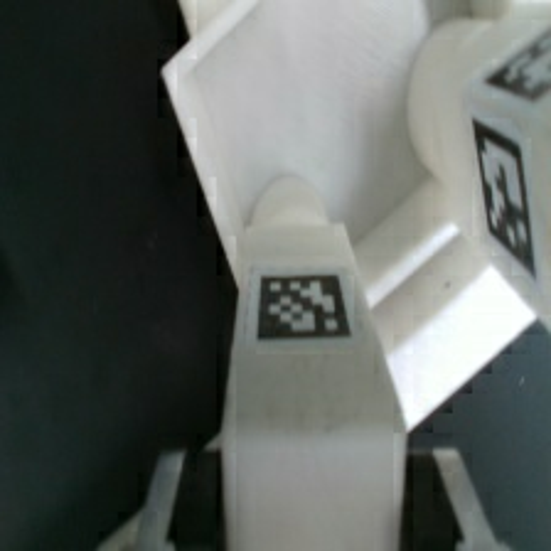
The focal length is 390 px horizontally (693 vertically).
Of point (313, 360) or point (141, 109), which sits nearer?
point (313, 360)

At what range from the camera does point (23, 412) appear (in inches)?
6.43

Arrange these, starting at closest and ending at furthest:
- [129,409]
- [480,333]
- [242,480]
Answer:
[242,480]
[480,333]
[129,409]

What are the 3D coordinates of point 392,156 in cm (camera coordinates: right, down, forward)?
(4.4, -2.5, 15.1)

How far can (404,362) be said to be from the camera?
0.448 ft

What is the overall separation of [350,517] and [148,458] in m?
0.128

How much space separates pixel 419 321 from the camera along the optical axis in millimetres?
136

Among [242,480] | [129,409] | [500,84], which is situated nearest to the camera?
[242,480]

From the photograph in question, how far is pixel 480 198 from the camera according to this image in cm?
10.9

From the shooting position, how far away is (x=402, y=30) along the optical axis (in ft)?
0.465

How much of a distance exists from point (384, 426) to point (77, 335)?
5.36 inches

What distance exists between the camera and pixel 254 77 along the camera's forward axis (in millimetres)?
142

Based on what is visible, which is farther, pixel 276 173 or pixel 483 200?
pixel 276 173

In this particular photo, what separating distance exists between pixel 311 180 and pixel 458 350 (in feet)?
0.209

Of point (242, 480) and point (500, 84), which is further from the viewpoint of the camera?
point (500, 84)

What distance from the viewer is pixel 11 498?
6.75 inches

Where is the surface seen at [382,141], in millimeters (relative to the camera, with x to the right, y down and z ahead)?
(40, -28, 150)

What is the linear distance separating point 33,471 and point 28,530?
1.9 cm

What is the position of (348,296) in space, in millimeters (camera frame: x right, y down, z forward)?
(15, 3, 87)

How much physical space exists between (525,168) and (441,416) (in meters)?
0.109

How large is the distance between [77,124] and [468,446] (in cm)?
18.4

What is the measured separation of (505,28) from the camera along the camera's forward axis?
0.371ft

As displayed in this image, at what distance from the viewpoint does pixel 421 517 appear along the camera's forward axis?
0.071 metres
